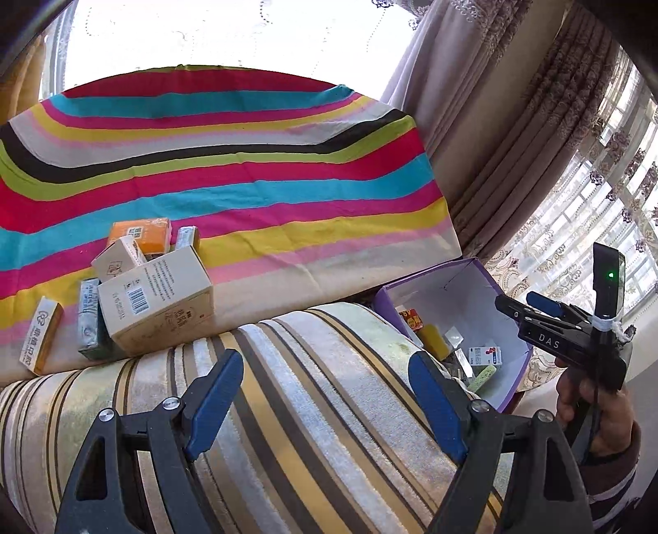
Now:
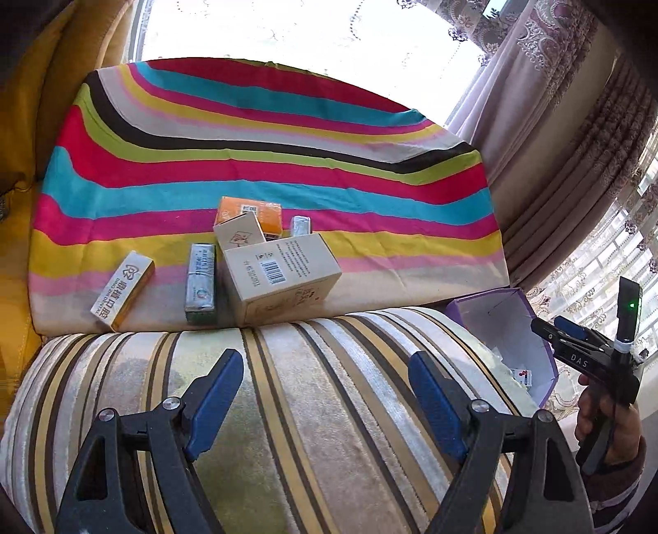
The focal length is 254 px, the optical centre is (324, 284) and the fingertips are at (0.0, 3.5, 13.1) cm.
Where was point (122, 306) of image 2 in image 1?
[39, 352]
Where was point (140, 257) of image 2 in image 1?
[48, 302]
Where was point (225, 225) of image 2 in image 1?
[102, 257]
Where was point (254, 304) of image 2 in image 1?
[125, 336]
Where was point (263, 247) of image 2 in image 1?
[132, 274]
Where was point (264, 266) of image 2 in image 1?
[130, 295]
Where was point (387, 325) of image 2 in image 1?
[262, 340]
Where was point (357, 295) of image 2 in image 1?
[253, 302]
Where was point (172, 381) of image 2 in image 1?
[61, 419]
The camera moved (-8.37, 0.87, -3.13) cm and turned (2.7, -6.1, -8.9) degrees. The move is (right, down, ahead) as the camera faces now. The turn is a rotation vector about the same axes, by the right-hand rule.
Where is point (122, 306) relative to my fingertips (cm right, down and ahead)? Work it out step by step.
Match in image 1: (39, 352)
Lens distortion: too large to triangulate
Depth ≈ 16.7 cm
Right of the camera ≈ -17.4 cm
Down from the camera ≈ 1.9 cm
From the fingertips = (right, down, depth) - fingertips = (-17.4, 1.9, 16.7) - (0.0, 3.5, 13.1) = (-17.4, -1.6, 3.6) cm
Would the fingertips close on that exact spot? no
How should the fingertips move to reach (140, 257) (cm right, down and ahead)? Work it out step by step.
Match in image 1: (48, 302)
Lens distortion: too large to triangulate
Depth ≈ 19.7 cm
Right of the camera ≈ -17.8 cm
Down from the camera ≈ -2.6 cm
From the fingertips = (right, down, depth) - fingertips = (-17.8, -2.6, 19.7) - (0.0, 3.5, 13.1) = (-17.8, -6.1, 6.6) cm
Would the fingertips close on that exact spot? no
